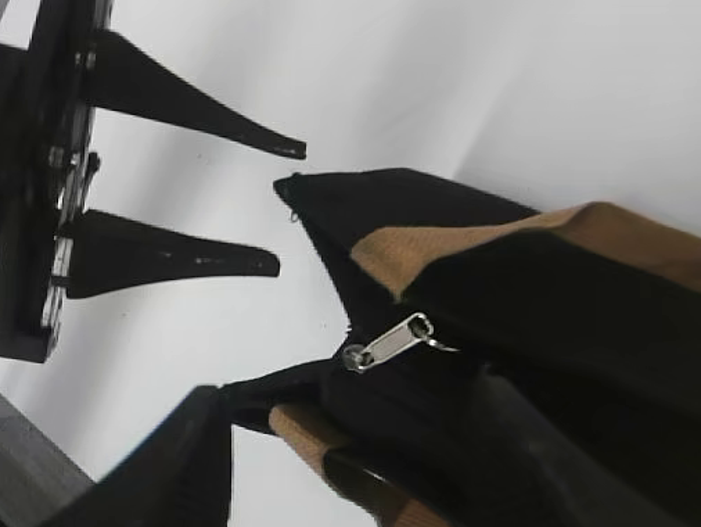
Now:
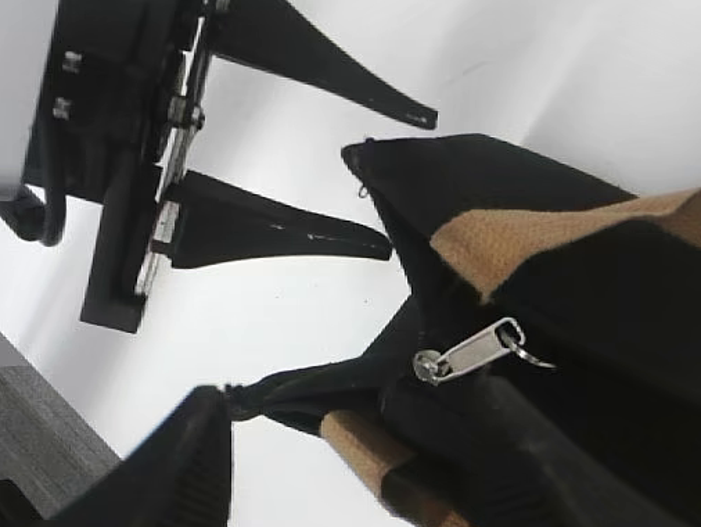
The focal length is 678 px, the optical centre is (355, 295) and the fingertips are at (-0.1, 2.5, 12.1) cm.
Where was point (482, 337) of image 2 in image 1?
[397, 330]
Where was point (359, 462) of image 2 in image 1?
[303, 446]
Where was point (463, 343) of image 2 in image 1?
[382, 336]
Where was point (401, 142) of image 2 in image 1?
[327, 176]
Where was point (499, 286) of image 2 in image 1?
[407, 286]
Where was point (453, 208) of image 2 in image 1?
[371, 227]
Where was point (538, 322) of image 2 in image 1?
[445, 317]
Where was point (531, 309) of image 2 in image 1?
[436, 306]
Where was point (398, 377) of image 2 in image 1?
[331, 371]
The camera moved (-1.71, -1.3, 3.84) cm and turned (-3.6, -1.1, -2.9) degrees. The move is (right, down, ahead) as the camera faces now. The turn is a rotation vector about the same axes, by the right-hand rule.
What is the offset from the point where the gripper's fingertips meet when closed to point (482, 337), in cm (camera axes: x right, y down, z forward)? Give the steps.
In image 1: (397, 330)
Lens distortion: small
With the camera's turn undone = (397, 330) rotated by (3.6, 1.1, 2.9) degrees = (409, 290)
Disparity in x = 409 - 482 = -73 px
Pixels from centre = 409 - 355 = 54 px
Depth = (focal length * move right - pixels from centre * move ahead) / disparity = (678 * (-1.71) - 54 * 3.84) / (-73) = (-1159.38 - 207.36) / (-73) = -1366.74 / (-73) = 18.7 cm
Right of the camera = (x - centre x) * depth / focal length = (482 - 355) * 18.7 / 678 = 3.5 cm
Down from the camera = (y - centre y) * depth / focal length = (337 - 295) * 18.7 / 678 = 1.2 cm
From the fingertips = (right, down, depth) - fingertips = (3.5, 1.2, 18.7) - (-0.1, 2.5, 12.1) = (3.6, -1.3, 6.6) cm
Between the fingers? no
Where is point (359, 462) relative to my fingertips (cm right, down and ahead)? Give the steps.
In image 1: (303, 446)
Lens distortion: small
With the camera's turn undone = (303, 446) rotated by (3.6, 1.1, 2.9) degrees = (310, 399)
Disparity in y = 399 - 462 = -63 px
Pixels from centre = 399 - 295 = 104 px
Depth = (focal length * move down - pixels from centre * move ahead) / disparity = (678 * (-1.3) - 104 * 3.84) / (-63) = (-881.4 - 399.36) / (-63) = -1280.76 / (-63) = 20.3 cm
Right of the camera = (x - centre x) * depth / focal length = (359 - 355) * 20.3 / 678 = 0.1 cm
Down from the camera = (y - centre y) * depth / focal length = (462 - 295) * 20.3 / 678 = 5.0 cm
From the fingertips = (right, down, depth) - fingertips = (0.1, 5.0, 20.3) - (-0.1, 2.5, 12.1) = (0.2, 2.5, 8.2) cm
Between the fingers? no
